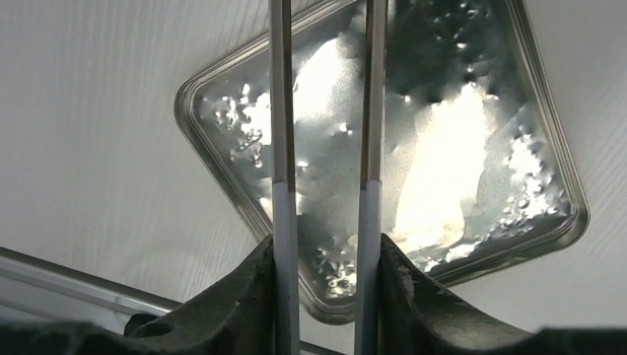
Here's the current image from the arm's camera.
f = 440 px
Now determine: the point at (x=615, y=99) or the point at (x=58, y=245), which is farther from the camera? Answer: point at (x=58, y=245)
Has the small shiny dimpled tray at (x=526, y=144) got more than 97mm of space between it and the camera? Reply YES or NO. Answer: YES.
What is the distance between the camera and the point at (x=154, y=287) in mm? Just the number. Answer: 313
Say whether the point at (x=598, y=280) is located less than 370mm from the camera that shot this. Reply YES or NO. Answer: YES.
